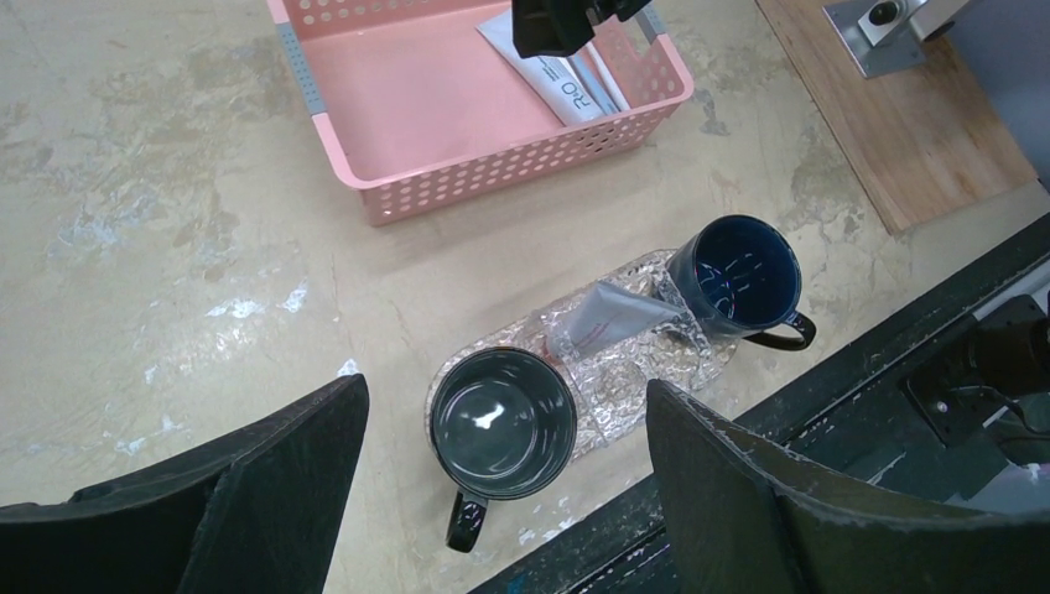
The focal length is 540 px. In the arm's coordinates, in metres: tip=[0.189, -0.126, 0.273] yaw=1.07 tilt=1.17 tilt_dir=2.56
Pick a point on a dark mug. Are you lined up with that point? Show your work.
Dark mug: pixel (734, 271)
Going straight down, the gripper lands at: (455, 444)
Offset right in the image ~ 0.227 m
Offset up in the image ~ 0.145 m
Image right, in the arm's axes = (cos(yaw), sin(yaw)) = (cos(1.07), sin(1.07)) = (0.480, 0.877)
Image up, in the arm's axes = (-sin(yaw), cos(yaw)) = (-0.877, 0.480)
Move = offset right * image right + offset up * image up = 0.227 * (0.480, 0.877) + 0.145 * (-0.877, 0.480) = (-0.018, 0.269) m
Target = tip + move = (0.189, -0.126) + (-0.018, 0.269) = (0.171, 0.143) m
Length of the move = sqrt((-0.018)**2 + 0.269**2) = 0.270 m
Lined up (within 0.02 m)? 0.270 >= 0.02, so no
